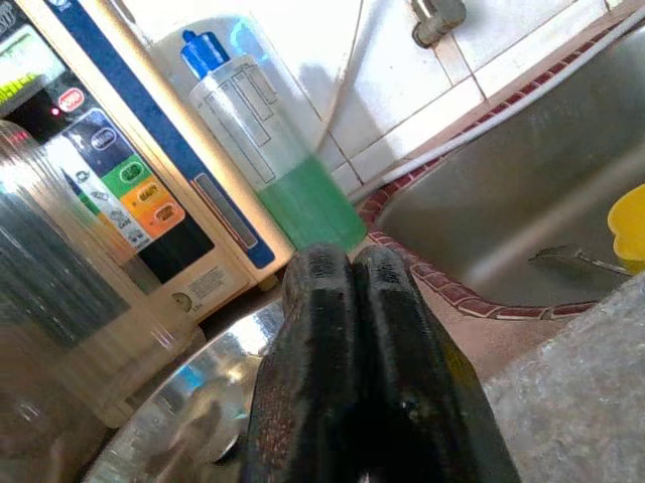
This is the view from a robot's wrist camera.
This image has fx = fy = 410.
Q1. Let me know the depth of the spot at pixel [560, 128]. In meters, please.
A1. Somewhere near 0.442 m.

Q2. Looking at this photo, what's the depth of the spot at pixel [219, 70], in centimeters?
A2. That's 29.7 cm.

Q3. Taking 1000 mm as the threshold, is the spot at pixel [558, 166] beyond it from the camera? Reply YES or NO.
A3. NO

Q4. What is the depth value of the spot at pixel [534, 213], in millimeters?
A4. Maybe 454 mm.

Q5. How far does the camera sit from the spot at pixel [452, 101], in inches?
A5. 20.2 in from the camera.

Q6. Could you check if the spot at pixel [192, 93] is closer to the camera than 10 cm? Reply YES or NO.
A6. NO

